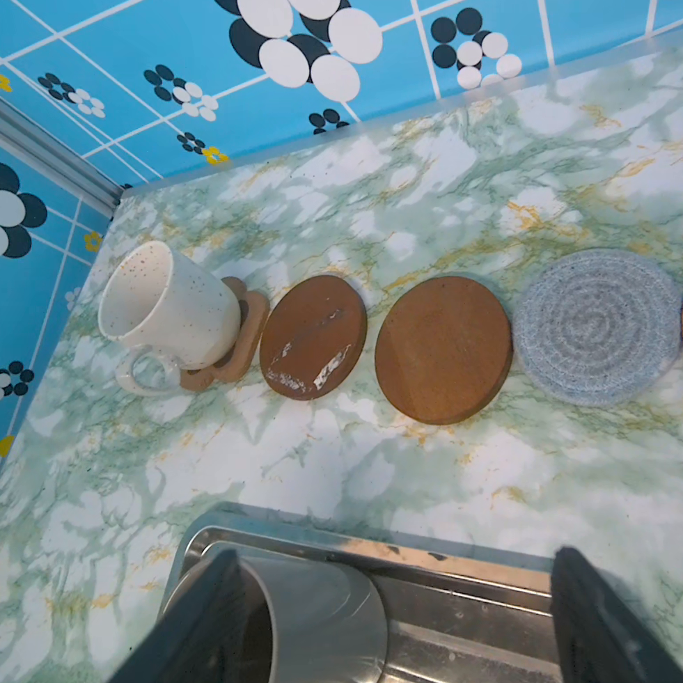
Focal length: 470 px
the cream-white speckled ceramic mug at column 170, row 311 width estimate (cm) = 11.8
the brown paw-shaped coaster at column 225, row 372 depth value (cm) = 45.0
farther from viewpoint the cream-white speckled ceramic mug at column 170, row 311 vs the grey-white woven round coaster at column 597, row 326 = cream-white speckled ceramic mug
